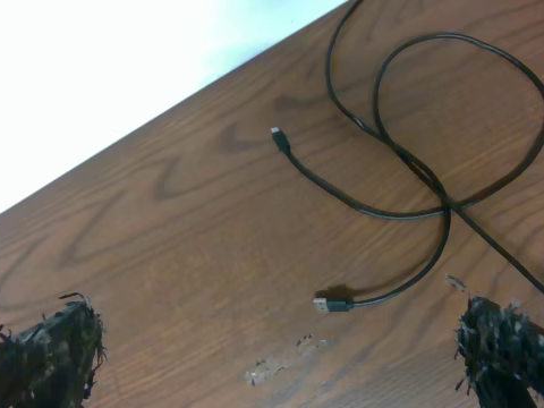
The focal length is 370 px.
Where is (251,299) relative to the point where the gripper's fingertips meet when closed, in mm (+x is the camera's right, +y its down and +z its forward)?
(-19, 59, 262)

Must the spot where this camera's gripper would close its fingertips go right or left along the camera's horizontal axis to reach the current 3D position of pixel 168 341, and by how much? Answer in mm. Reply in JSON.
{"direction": "left", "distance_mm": 103}

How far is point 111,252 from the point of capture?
1.345ft

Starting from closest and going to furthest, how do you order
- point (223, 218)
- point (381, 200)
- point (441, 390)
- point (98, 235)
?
1. point (441, 390)
2. point (381, 200)
3. point (223, 218)
4. point (98, 235)

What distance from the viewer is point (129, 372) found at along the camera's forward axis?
0.367 metres

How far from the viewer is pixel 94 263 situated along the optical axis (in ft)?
1.349

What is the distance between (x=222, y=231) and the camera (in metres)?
0.383

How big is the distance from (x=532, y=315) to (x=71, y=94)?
1.505 feet

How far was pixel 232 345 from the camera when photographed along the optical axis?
350mm

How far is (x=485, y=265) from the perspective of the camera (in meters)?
0.315

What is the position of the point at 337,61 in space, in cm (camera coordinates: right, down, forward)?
(7.2, -15.7, 40.4)

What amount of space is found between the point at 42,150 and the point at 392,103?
1.249 ft

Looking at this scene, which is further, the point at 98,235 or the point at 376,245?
the point at 98,235

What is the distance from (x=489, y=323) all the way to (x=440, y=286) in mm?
262

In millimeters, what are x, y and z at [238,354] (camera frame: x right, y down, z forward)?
(-31, 142, 346)

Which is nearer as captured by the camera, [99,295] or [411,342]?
[411,342]

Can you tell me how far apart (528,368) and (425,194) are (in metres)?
0.296

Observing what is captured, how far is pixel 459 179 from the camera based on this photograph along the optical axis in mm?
339

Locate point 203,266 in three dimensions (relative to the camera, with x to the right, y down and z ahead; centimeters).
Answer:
(-7.0, 6.5, 37.8)

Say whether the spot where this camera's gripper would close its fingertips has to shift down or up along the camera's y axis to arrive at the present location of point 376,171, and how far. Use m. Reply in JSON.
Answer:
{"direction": "up", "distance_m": 0.066}

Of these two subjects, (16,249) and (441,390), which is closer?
(441,390)

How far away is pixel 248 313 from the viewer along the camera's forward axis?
35.4 centimetres

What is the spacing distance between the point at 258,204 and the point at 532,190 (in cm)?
24.9

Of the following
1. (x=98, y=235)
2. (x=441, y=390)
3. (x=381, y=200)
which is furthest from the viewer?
(x=98, y=235)

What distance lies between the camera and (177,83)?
0.411m

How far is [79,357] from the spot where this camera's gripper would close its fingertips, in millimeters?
47

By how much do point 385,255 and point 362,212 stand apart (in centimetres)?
4.6
